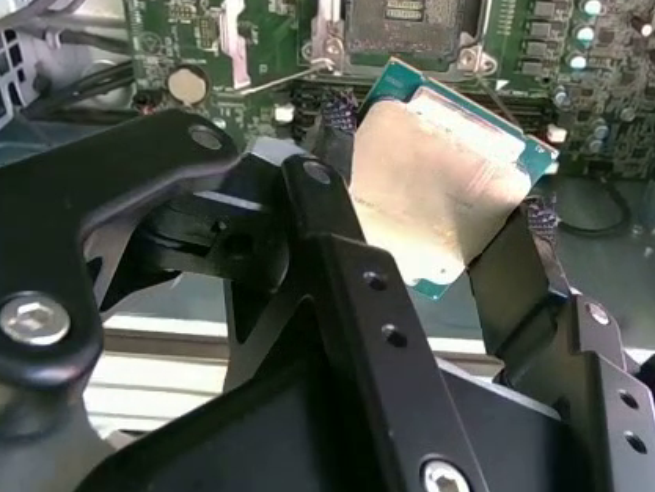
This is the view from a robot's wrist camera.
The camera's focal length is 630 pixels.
The distance between the lens and the spot at pixel (131, 197) is 8.7 centimetres.
The range from the camera to the spot at pixel (478, 390) is 8.6 centimetres.
The distance separating the spot at pixel (517, 445) and the spot at pixel (131, 197) is roughly 6.1 centimetres.
The spot at pixel (517, 445) lies at roughly 8.0 centimetres from the camera.
The spot at pixel (423, 437) appears at a camera distance of 6.6 centimetres.
Ranking the spot at pixel (511, 316) and the spot at pixel (439, 8) by depth, the farther comes out as the spot at pixel (439, 8).
The spot at pixel (542, 329) appears at a camera distance of 12.1 centimetres.
